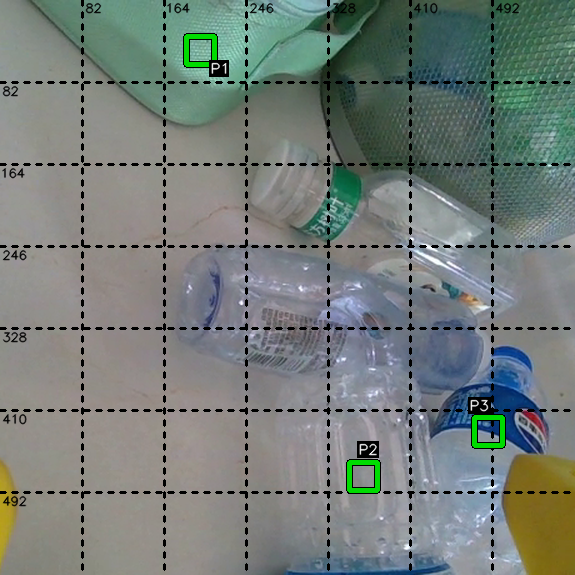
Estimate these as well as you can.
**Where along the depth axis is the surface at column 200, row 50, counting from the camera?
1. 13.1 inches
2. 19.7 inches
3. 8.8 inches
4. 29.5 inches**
3

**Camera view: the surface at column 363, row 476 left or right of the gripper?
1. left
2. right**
2

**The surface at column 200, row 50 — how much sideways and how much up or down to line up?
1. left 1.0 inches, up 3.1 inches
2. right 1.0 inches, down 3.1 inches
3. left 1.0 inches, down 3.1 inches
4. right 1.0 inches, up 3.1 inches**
1

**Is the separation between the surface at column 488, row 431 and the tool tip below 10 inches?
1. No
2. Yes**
2

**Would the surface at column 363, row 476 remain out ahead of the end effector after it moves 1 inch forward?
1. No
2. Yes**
2

